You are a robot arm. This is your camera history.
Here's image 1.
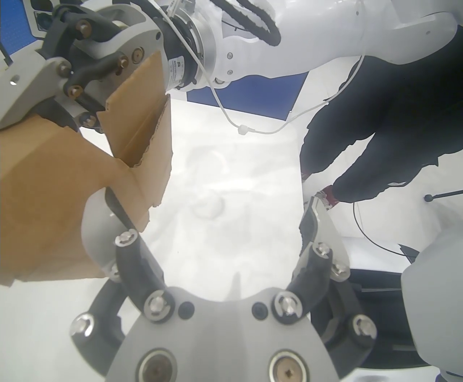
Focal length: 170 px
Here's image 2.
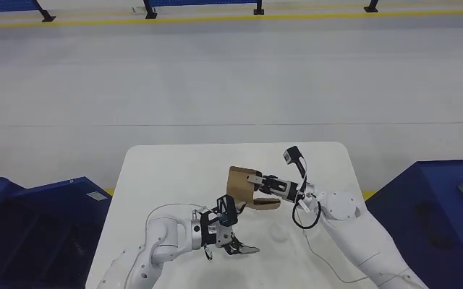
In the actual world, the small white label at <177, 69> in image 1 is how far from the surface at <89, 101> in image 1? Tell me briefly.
8.2cm or so.
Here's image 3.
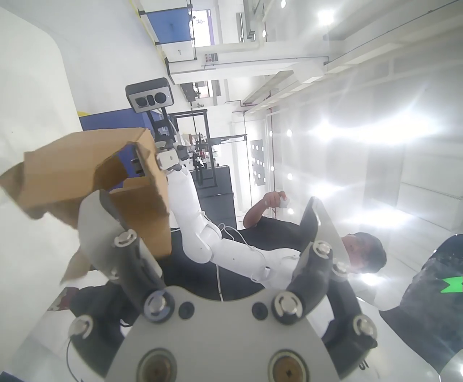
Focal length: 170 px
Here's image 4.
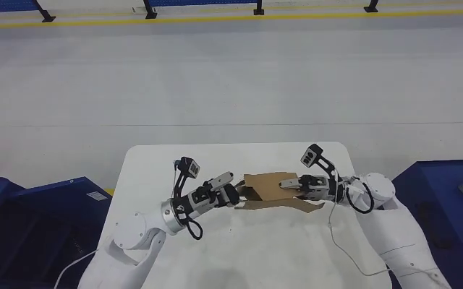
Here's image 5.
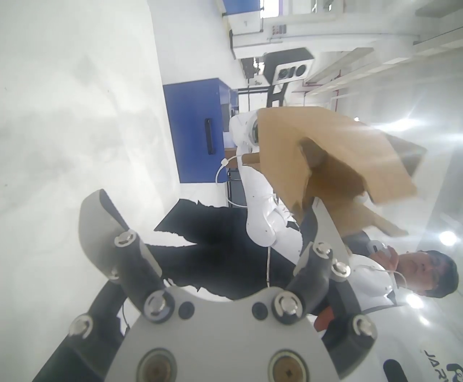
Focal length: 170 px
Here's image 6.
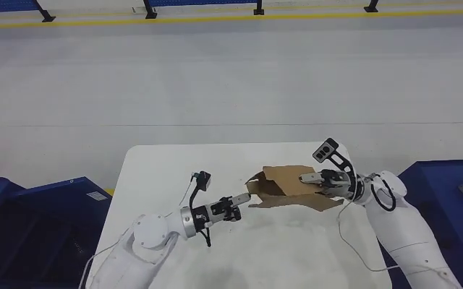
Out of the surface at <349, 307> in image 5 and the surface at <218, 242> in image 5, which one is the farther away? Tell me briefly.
I'd go with the surface at <218, 242> in image 5.
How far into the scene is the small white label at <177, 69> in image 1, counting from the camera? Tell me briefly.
Estimated at 15.4cm.
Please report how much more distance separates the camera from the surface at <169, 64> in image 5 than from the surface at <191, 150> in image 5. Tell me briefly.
That's about 124.5cm.
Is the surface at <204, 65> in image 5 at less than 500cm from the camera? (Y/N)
Y
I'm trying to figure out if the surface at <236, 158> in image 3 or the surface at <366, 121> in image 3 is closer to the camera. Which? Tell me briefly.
The surface at <366, 121> in image 3 is nearer.
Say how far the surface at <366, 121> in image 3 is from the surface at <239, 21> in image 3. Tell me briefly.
The distance is about 472.0cm.
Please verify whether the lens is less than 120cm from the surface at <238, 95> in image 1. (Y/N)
Y
